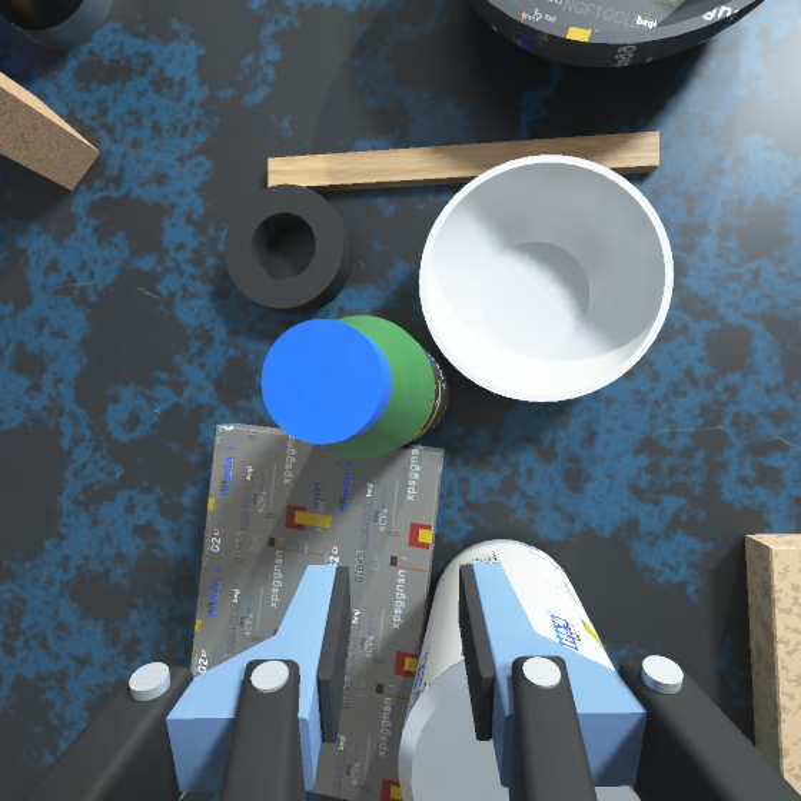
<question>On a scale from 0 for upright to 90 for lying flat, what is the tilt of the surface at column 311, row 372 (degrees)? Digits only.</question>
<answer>90</answer>
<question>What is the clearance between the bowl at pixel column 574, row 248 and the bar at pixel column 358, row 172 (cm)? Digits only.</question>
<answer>1.6</answer>
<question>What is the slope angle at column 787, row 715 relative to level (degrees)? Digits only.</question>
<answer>2</answer>
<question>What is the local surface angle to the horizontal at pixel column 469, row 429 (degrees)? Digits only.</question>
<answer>0</answer>
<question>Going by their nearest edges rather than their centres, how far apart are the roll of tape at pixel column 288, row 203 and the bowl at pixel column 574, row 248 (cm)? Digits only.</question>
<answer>4.2</answer>
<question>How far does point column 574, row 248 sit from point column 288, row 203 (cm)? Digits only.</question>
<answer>13.5</answer>
